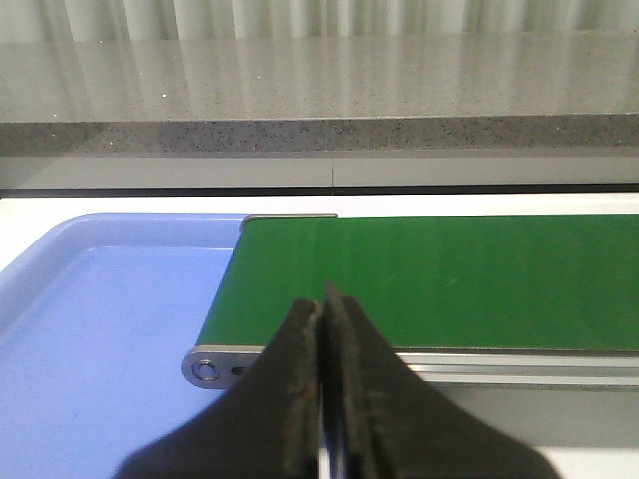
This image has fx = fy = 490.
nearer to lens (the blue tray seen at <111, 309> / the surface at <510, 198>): The blue tray seen at <111, 309>.
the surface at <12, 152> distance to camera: 23.2 inches.
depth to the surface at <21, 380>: 13.4 inches.
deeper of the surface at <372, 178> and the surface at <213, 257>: The surface at <372, 178>.
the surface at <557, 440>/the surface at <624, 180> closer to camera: The surface at <557, 440>.
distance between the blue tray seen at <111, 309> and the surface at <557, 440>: 13.2 inches.
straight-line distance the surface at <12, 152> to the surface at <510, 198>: 23.1 inches.
